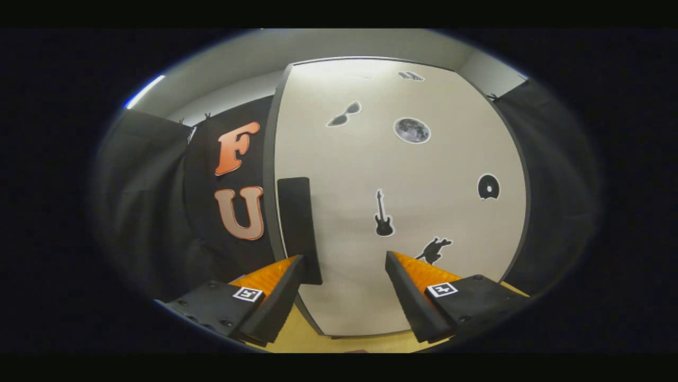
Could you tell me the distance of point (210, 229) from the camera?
765 mm

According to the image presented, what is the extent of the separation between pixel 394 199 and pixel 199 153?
1170mm

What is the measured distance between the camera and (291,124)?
0.874 ft

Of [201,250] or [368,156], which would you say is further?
[201,250]

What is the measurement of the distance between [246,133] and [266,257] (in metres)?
0.740

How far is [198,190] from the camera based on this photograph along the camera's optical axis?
76.2 centimetres

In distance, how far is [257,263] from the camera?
749mm

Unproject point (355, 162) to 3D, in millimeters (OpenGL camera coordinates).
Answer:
(18, 60, -250)

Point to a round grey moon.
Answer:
(411,131)

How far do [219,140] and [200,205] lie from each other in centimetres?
45.0

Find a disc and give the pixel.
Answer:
(488, 187)

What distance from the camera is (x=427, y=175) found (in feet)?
0.784

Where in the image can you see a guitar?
[383,215]

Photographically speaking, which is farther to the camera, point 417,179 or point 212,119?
point 212,119

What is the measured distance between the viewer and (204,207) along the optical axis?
765 mm

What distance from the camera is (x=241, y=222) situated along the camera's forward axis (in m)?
0.749

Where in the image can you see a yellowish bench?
[339, 345]

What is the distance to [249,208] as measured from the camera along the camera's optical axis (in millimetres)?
738

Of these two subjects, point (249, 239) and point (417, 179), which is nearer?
point (417, 179)

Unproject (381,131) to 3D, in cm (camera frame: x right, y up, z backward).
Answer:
(5.9, 11.8, -25.0)

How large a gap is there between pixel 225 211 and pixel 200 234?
0.921 feet

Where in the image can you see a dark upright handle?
[297, 223]
